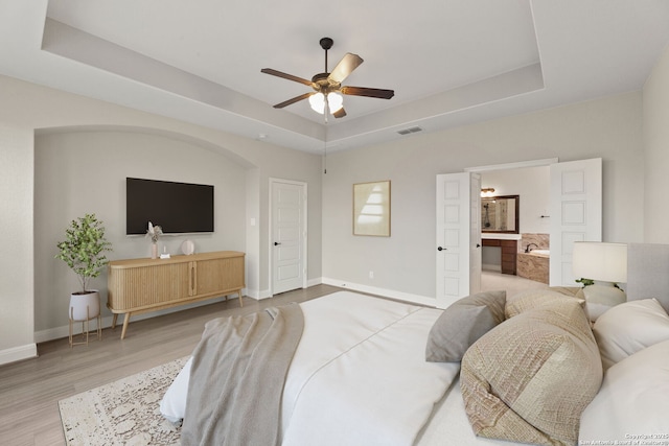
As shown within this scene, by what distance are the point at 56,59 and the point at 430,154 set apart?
4.37m

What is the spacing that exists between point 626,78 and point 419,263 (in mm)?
3114

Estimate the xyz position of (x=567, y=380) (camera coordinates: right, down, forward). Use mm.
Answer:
(737, 500, 925)

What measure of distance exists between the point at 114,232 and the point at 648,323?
481 cm

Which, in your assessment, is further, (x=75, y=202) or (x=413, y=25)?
(x=75, y=202)

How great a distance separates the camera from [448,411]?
110cm

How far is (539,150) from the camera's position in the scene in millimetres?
3629

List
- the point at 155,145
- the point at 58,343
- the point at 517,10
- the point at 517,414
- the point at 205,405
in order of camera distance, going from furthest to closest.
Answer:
the point at 155,145, the point at 58,343, the point at 517,10, the point at 205,405, the point at 517,414

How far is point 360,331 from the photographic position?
70.8 inches

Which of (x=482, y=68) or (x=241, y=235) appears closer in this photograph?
(x=482, y=68)

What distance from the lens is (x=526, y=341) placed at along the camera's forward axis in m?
1.04

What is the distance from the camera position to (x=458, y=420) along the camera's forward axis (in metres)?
1.05

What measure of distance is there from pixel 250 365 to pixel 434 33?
296 centimetres

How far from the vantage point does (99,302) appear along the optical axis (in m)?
3.19

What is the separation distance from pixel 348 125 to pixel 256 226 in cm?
227

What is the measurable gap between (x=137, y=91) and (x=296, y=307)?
2812 mm

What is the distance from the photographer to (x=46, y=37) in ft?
7.74

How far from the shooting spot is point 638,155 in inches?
121

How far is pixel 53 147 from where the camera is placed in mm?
3234

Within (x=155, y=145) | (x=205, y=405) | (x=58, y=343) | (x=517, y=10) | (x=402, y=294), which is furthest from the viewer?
(x=402, y=294)

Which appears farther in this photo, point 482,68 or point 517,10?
point 482,68

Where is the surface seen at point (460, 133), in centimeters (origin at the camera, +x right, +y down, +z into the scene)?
(183, -130, 424)

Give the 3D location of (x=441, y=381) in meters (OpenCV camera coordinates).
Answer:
(0.45, 0.67, 1.24)
